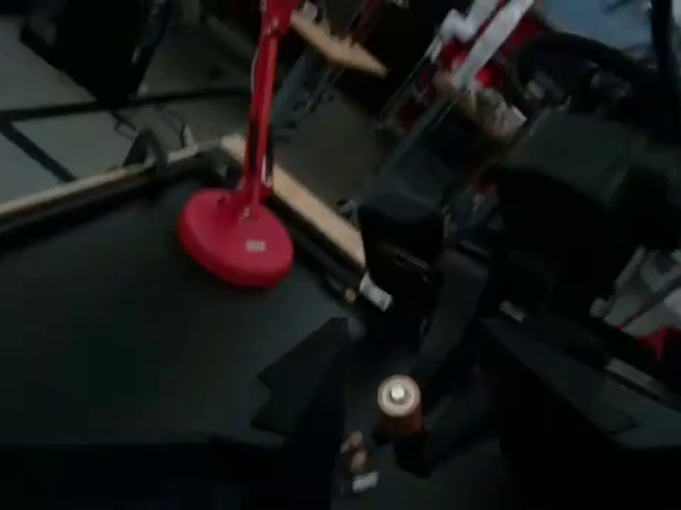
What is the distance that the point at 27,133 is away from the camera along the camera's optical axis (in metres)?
1.779

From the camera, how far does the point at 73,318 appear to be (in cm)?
39.3

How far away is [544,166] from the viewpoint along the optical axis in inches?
6.50

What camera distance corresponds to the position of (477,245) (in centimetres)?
20.9

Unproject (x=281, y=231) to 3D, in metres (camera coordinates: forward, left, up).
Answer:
(0.613, 0.076, 0.031)

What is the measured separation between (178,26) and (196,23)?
129 mm

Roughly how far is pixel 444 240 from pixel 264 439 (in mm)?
188

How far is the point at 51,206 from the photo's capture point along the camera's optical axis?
447 mm

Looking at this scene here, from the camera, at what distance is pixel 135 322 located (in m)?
0.424

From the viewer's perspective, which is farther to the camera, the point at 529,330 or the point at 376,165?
the point at 376,165

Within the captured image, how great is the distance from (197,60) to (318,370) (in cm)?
347.2

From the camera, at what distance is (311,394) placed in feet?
0.221

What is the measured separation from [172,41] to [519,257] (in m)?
3.456

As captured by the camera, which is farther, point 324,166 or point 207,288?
point 324,166

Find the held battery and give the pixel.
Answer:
(400,404)

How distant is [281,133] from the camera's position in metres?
2.991

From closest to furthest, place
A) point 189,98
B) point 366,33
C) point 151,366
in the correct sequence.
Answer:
point 151,366, point 189,98, point 366,33

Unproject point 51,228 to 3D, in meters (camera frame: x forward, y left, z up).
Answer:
(0.443, 0.270, 0.025)
